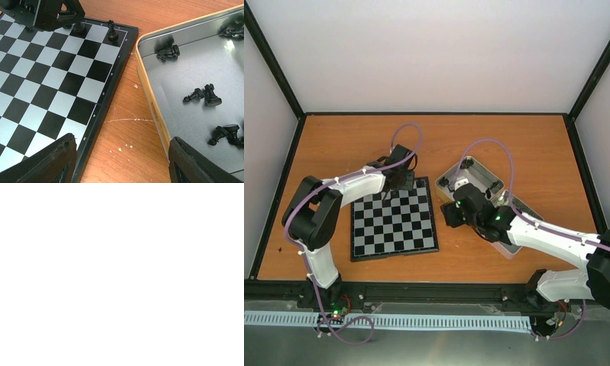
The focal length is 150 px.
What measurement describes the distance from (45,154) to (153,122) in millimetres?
162

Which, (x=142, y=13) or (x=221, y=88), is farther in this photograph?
(x=142, y=13)

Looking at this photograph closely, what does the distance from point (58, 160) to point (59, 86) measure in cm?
17.0

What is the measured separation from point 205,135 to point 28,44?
0.312 metres

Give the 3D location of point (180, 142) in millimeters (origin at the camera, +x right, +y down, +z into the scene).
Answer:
(32, 28, 79)

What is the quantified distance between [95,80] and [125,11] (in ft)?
0.513

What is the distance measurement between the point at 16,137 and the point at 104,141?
12.2 cm

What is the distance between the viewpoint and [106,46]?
23.8cm

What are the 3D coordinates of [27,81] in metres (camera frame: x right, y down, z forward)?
(-0.148, -0.014, 0.232)

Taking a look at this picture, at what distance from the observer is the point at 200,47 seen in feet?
0.765

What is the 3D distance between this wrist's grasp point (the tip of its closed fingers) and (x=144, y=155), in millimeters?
112

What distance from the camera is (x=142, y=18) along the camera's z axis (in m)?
0.270

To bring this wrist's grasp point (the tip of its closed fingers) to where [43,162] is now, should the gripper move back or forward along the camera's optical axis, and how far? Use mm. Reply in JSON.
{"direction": "back", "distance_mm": 37}

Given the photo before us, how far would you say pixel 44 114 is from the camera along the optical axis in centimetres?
21.0

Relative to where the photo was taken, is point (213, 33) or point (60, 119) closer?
point (60, 119)

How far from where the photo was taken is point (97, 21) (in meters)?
0.258

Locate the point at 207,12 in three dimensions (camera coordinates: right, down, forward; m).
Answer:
(0.149, -0.137, 0.257)

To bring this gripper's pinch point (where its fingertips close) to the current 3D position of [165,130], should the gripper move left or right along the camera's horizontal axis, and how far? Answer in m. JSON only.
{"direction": "right", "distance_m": 0.042}

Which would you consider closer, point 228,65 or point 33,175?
point 33,175

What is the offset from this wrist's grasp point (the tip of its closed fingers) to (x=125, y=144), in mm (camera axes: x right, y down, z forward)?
(4, 39, 104)

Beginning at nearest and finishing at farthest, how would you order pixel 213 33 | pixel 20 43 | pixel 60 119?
pixel 60 119
pixel 213 33
pixel 20 43

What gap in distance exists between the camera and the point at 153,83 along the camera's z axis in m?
0.222

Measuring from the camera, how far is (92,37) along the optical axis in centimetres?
24.7

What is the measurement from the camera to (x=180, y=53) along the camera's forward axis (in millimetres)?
233

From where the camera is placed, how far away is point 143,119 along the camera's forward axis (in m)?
0.208

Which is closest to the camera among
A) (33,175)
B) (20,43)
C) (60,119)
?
(33,175)

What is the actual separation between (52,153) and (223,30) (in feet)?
0.911
